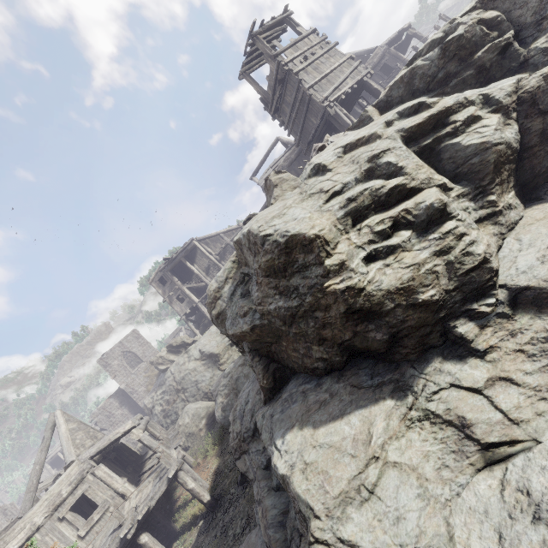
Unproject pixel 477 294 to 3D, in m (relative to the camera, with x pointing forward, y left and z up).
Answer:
(4.38, -3.25, -0.34)

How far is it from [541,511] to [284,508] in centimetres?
553

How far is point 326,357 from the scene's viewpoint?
535 centimetres

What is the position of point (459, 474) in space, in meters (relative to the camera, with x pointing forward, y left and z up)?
(3.71, -2.51, -2.72)

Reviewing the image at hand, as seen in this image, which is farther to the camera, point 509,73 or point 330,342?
point 509,73

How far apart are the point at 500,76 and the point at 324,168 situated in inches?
157

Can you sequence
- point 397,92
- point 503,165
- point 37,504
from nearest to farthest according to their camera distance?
point 503,165, point 397,92, point 37,504

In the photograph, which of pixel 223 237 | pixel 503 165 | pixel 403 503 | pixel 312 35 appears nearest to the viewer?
pixel 403 503

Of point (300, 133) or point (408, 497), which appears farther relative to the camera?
point (300, 133)

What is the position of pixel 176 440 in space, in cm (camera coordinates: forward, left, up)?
(1609, 571, -978)

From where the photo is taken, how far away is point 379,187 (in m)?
4.81

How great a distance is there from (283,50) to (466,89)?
11704mm

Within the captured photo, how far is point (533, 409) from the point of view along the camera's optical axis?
357 centimetres

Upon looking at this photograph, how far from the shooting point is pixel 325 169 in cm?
582

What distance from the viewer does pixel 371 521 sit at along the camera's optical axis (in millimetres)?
3662

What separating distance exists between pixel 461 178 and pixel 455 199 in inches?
21.9

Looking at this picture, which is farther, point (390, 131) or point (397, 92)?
point (397, 92)

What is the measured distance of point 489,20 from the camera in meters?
5.62

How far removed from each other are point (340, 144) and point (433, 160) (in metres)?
1.93

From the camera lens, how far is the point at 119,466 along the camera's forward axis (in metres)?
15.2

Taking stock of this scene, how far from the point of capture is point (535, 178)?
5.42m

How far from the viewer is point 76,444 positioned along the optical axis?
14.4 meters

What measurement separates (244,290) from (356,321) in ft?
9.73
